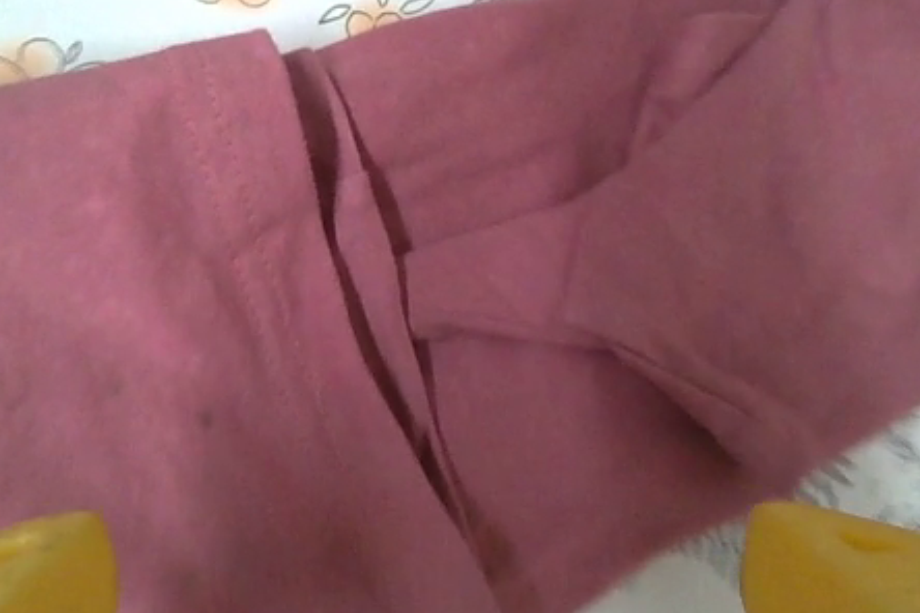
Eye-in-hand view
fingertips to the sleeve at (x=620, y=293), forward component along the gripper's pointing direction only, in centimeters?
10.2 centimeters

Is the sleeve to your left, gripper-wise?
No

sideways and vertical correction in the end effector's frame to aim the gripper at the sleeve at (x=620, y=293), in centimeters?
4.8 centimeters to the right, then 2.3 centimeters down

